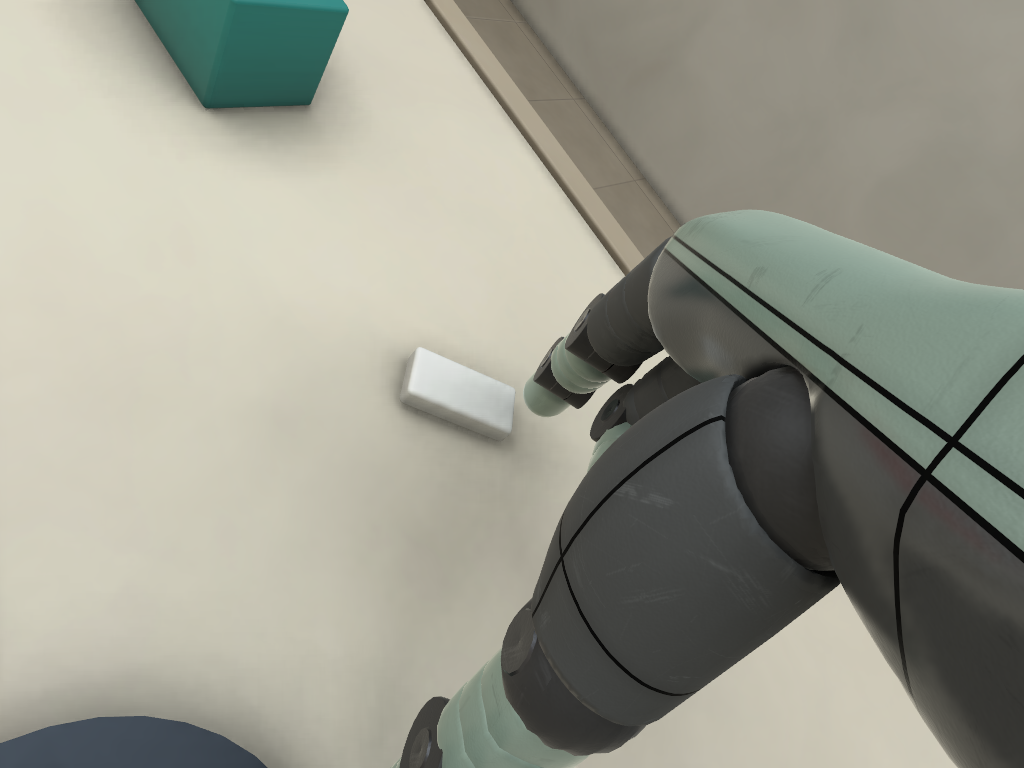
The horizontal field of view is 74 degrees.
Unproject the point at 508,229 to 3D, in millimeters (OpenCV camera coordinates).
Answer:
(-2, -76, 334)

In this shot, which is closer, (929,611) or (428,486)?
(929,611)

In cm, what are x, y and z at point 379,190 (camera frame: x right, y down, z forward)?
(-5.8, -8.5, 29.8)

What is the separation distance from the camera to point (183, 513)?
0.190m

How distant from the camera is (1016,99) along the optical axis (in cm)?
145.7

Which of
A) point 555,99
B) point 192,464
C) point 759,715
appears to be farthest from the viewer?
point 555,99

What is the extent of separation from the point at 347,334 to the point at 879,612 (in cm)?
20.8

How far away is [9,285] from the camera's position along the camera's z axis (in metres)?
0.195

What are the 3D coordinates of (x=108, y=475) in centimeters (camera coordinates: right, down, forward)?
(-11.0, 2.5, 18.4)

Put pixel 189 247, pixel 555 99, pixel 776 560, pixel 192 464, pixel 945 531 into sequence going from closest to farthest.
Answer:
pixel 945 531 → pixel 776 560 → pixel 192 464 → pixel 189 247 → pixel 555 99

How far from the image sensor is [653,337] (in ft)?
0.565

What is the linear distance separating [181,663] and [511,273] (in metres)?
0.209

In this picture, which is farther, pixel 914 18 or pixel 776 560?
pixel 914 18

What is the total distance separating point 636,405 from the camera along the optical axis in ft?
0.625

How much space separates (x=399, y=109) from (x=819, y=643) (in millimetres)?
321

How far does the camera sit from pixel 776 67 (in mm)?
1740

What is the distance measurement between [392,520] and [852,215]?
182.8 cm

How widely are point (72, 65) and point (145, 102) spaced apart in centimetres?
2.5

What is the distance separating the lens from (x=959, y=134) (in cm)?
154.0

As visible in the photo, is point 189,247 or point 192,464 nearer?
point 192,464

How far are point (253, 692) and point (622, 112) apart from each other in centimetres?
212.0

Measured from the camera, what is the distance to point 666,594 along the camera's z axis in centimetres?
9.4

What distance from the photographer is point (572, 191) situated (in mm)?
376
